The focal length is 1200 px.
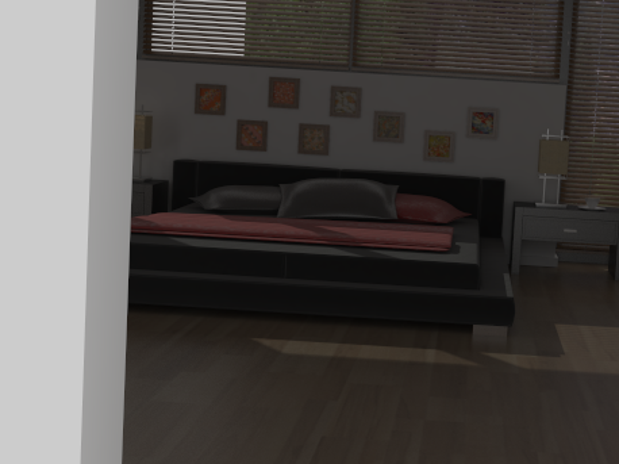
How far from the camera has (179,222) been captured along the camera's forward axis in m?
6.25

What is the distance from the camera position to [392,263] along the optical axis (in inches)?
223

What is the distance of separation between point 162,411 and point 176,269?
1.80 metres

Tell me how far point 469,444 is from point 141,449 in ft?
3.30

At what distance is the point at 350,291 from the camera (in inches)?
218

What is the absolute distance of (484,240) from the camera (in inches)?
297

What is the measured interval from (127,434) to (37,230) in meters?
2.21

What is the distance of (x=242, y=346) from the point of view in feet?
16.7

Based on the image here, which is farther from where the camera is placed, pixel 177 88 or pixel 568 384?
pixel 177 88

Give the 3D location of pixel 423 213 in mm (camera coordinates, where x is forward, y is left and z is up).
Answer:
(7143, -683, 113)

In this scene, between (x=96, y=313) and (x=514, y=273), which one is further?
(x=514, y=273)

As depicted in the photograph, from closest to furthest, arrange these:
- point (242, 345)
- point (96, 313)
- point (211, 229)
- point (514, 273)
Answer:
point (96, 313), point (242, 345), point (211, 229), point (514, 273)

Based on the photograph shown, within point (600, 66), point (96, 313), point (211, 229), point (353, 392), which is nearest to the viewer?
point (96, 313)

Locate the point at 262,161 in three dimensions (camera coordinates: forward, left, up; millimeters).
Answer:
(8012, 302, 466)

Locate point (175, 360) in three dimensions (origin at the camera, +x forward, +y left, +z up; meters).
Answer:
(4.79, 0.52, -0.50)

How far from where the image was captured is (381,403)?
167 inches

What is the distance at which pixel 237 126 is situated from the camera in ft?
26.2

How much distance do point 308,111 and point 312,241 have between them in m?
2.11

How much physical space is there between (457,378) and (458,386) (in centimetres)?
13

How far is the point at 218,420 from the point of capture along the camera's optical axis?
3978 mm

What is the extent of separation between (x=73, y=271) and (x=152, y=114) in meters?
6.37

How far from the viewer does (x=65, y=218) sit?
5.46ft
